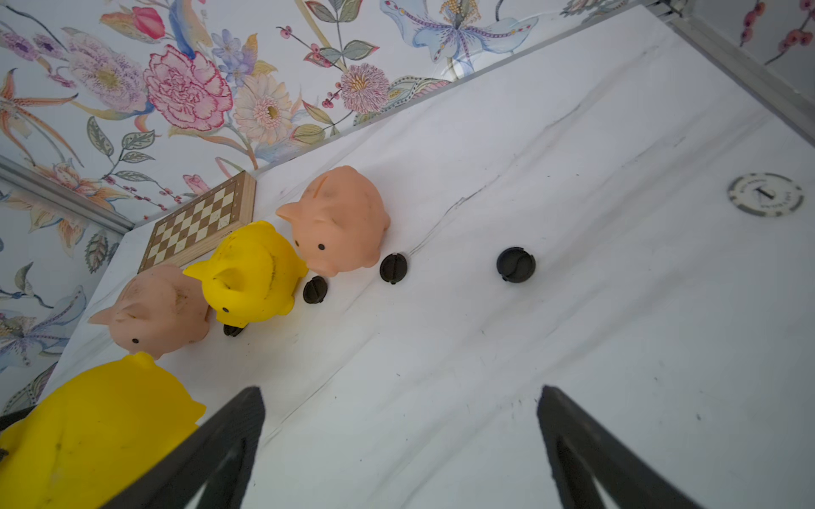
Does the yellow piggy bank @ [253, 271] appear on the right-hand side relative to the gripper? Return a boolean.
false
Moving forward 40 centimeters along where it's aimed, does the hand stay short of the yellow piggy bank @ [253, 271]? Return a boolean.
false
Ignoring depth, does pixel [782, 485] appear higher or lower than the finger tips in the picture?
lower
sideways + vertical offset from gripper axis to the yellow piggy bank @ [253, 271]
left: 16.4 centimeters, down: 8.0 centimeters
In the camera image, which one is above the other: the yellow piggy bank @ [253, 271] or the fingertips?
the yellow piggy bank @ [253, 271]
